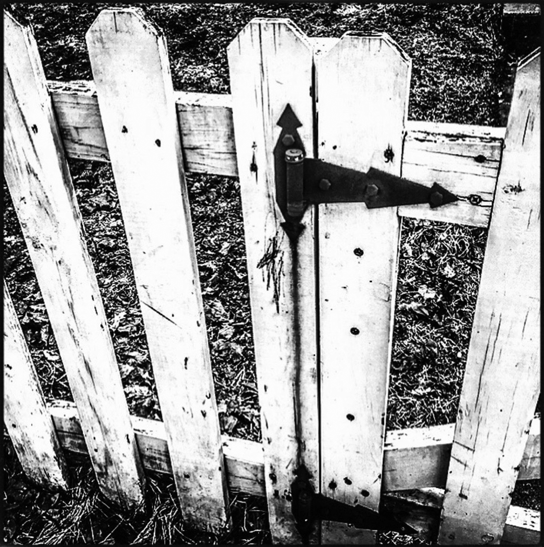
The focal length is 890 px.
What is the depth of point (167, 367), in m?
1.476
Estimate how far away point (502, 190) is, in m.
1.155
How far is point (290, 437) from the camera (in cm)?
150.7
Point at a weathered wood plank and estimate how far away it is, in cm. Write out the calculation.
Location: (277, 256)
Edges: (265, 22), (292, 539)
Apparent size = √((292 − 265)² + (539 − 22)²) = 518 px
Physical size ≈ 76.0 cm
Depth = focal length × physical size ÷ apparent size = 890 × 76.0 ÷ 518 = 130.6 cm
